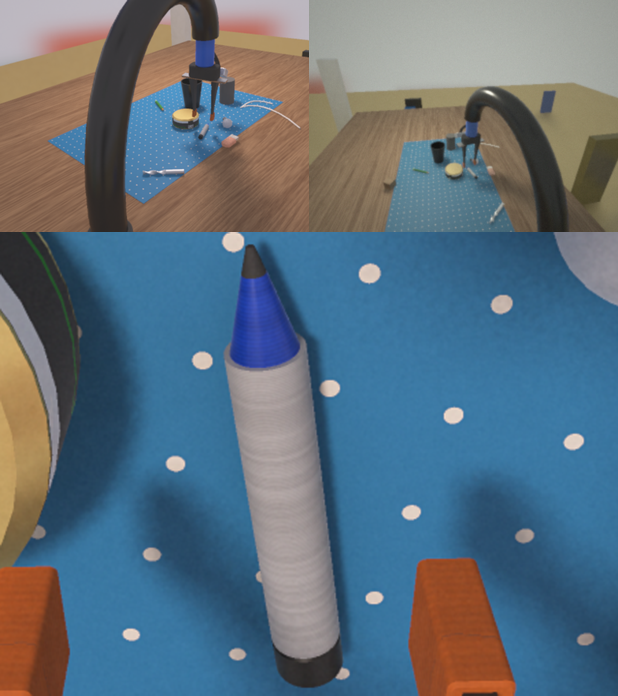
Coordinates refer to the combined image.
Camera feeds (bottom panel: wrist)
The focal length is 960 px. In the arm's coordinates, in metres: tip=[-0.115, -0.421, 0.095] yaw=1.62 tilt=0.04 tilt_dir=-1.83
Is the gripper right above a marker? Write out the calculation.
Marker: pixel (282, 479)
Spot straight below the gripper: (242, 458)
Gap right in the picture ≈ 0.007 m
Gap up in the picture ≈ 0.000 m
Picture right, in the arm's axes = (cos(yaw), sin(yaw)) = (cos(1.62), sin(1.62)) = (-0.049, 0.999)
Picture up, in the arm's axes = (-sin(yaw), cos(yaw)) = (-0.999, -0.049)
Move = gap right × picture right + gap up × picture up = 0.007 × (-0.049, 0.999) + 0.000 × (-0.999, -0.049) = (0.000, 0.007) m
Goal = tip + move = (-0.115, -0.421) + (0.000, 0.007) = (-0.115, -0.414) m
Distance to move = √(0.000² + 0.007²) = 0.007 m
Lined up (within 0.02 m)? 0.007 < 0.02, so yes
